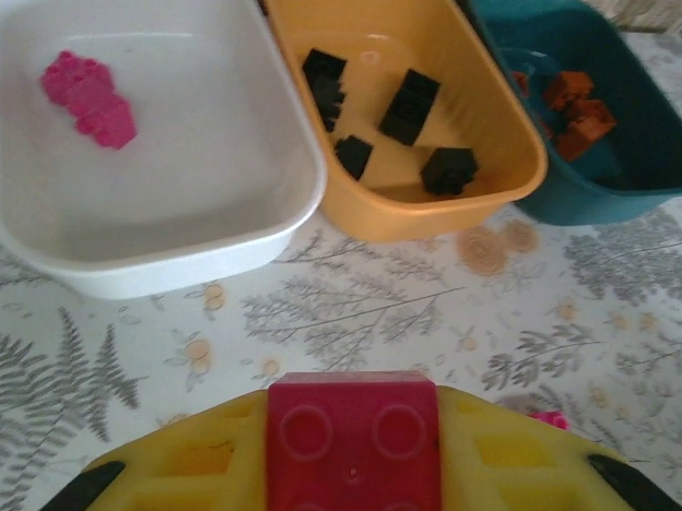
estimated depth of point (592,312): 32.3cm.
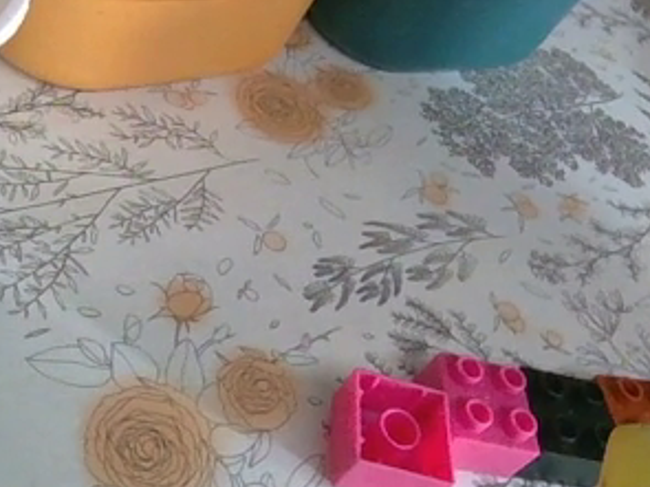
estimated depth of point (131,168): 31.6cm.
